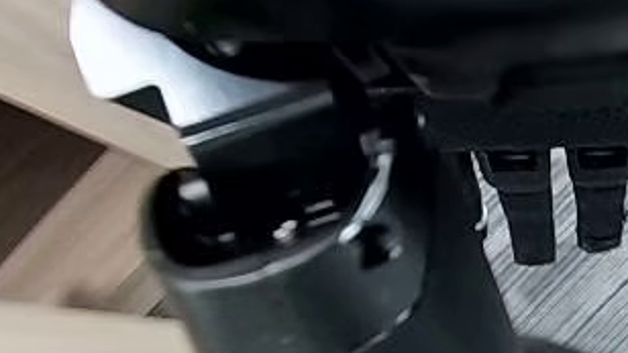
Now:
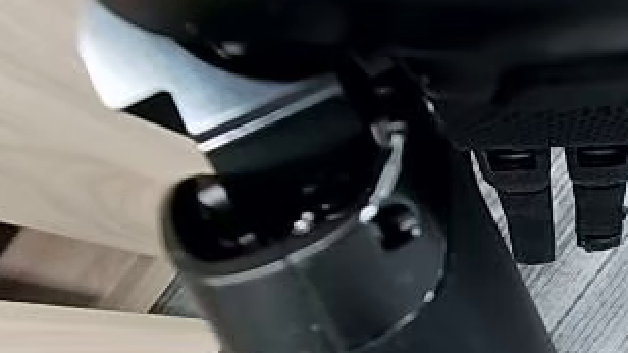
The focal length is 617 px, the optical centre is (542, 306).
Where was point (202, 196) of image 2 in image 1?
on the gripper
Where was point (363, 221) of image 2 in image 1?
moved
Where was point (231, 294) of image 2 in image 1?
on the gripper
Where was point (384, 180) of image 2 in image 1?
moved
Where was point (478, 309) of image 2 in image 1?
on the gripper
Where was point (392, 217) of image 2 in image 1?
on the gripper
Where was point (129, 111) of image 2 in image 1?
on the gripper
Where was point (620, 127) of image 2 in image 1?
on the gripper
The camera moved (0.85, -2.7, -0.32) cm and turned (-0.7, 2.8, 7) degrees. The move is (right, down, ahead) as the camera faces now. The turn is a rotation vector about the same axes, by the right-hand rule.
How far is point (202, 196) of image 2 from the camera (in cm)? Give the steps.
Same point in image 1: it moves with the camera, so can't triangulate
Depth by eye ≈ 6.4 cm
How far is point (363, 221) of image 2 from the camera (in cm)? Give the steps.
Same point in image 1: it moved, so can't triangulate
Depth by eye ≈ 6.3 cm
